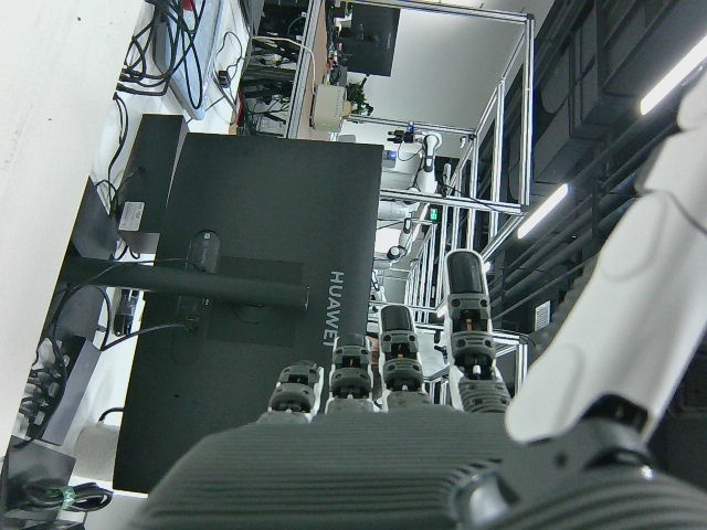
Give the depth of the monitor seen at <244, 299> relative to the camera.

The monitor seen at <244, 299> appears at a camera distance of 64.1 cm.

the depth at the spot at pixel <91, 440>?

The distance between the lens and the spot at pixel <91, 440> is 78.2 cm.

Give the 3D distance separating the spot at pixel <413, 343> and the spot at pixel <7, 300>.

Taking depth into account, the spot at pixel <413, 343> and the spot at pixel <7, 300> are 40.2 cm apart.

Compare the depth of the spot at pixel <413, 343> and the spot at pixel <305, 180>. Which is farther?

Depth comparison of the spot at pixel <413, 343> and the spot at pixel <305, 180>: the farther is the spot at pixel <305, 180>.

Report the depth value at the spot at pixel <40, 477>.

The spot at pixel <40, 477> is at a depth of 63.0 cm.

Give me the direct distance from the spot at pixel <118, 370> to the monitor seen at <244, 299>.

The actual distance between the spot at pixel <118, 370> and the monitor seen at <244, 299> is close to 39.6 cm.

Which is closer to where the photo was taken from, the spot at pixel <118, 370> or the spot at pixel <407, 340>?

Between the spot at pixel <407, 340> and the spot at pixel <118, 370>, the nearer to the camera turns out to be the spot at pixel <407, 340>.

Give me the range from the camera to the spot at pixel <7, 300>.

Measured from the camera, the spot at pixel <7, 300> is 46.6 cm away.

